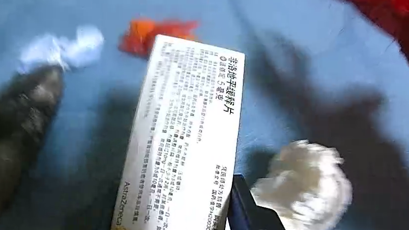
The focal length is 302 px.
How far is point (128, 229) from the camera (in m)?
0.093
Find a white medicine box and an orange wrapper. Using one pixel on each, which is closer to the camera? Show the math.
White medicine box: pixel (185, 162), depth: about 11.0 cm
Orange wrapper: pixel (140, 34), depth: about 26.0 cm
Comparison: 11.0 < 26.0
Closer: white medicine box
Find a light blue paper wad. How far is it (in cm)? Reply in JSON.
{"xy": [68, 51], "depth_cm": 25.1}
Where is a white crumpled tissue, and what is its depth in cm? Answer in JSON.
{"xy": [309, 192], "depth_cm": 14.3}
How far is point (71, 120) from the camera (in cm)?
22.5
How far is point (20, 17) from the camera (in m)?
0.315
